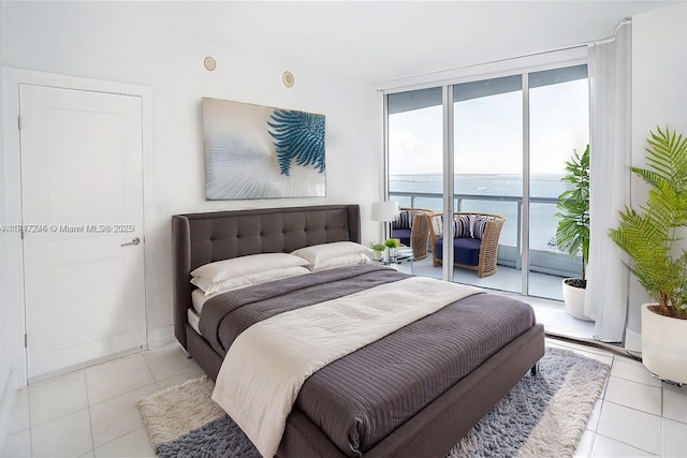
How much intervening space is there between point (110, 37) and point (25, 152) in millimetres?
1080

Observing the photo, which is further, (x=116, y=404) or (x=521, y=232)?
(x=521, y=232)

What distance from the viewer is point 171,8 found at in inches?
108

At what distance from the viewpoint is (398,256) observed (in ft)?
14.3

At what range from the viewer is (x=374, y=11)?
2840mm

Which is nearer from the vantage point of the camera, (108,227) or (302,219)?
(108,227)

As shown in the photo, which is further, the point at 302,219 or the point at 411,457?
the point at 302,219

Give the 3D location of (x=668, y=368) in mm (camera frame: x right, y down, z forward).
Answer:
(2143, 921, 2486)

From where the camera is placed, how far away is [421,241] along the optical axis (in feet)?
16.6

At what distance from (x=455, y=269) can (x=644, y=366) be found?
2258 millimetres

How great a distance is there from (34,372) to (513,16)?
14.5ft

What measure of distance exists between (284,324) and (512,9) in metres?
2.79

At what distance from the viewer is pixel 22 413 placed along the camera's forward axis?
91.4 inches

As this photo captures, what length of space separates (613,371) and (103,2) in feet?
14.8

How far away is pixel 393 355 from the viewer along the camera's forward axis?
185 cm

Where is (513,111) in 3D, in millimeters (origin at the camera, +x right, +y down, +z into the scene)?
(1917, -1331, 4246)

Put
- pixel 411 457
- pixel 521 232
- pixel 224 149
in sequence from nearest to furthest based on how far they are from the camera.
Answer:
pixel 411 457 < pixel 224 149 < pixel 521 232

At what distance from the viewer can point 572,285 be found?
12.7 feet

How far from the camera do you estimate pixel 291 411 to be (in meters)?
1.66

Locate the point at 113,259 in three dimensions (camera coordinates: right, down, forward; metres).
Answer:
(-1.84, 0.24, 3.02)

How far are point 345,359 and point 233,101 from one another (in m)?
2.76

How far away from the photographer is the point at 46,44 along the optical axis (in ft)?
8.70

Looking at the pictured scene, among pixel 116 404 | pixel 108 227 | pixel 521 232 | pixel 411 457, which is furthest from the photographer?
pixel 521 232
